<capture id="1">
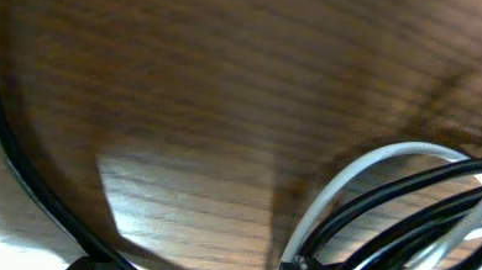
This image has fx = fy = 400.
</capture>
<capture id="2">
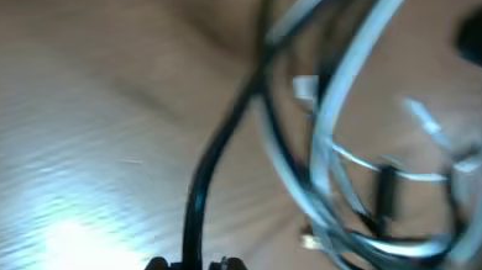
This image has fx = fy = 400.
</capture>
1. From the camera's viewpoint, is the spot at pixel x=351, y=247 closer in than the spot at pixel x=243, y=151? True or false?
false
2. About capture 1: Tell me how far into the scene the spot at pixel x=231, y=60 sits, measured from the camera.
0.085 m or so.
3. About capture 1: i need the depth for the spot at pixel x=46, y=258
Maybe 0.089 m.
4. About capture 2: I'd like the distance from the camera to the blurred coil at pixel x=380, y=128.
0.317 m.
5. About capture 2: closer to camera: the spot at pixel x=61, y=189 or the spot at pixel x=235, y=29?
Should be the spot at pixel x=61, y=189.
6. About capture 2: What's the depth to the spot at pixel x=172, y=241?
About 0.245 m from the camera.
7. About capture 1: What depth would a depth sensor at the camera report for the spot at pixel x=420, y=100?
Maybe 0.105 m.
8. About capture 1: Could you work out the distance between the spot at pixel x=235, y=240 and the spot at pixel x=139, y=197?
Approximately 0.029 m.
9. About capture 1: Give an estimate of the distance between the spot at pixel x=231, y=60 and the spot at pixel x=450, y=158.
Straight line: 0.070 m.
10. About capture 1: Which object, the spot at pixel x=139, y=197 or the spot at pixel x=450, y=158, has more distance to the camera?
I'd go with the spot at pixel x=450, y=158.
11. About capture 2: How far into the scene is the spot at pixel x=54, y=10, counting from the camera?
Roughly 0.187 m.
